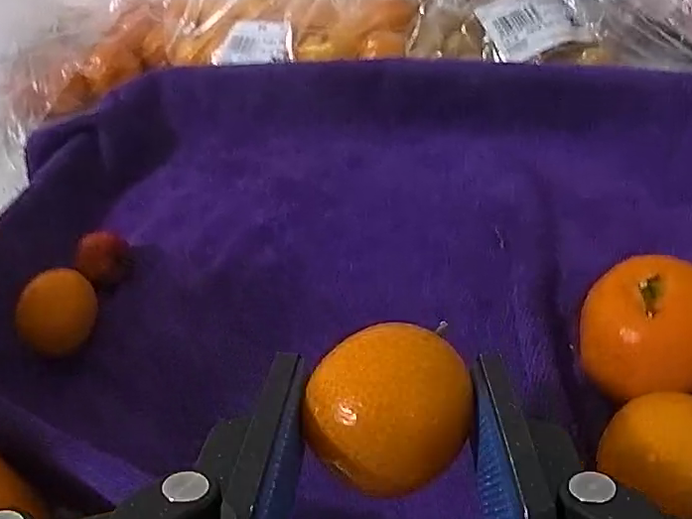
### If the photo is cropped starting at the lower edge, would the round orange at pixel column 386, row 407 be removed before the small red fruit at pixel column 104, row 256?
yes

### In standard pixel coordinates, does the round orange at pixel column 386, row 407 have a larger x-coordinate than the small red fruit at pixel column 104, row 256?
yes

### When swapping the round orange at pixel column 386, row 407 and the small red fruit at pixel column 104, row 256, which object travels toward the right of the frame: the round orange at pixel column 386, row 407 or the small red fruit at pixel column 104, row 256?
the small red fruit

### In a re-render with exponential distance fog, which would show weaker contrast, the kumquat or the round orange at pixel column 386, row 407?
the kumquat

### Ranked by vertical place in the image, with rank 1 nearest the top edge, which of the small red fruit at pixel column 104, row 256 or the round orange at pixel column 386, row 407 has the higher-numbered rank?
the round orange

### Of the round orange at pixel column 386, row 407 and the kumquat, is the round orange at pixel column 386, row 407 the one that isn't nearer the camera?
no

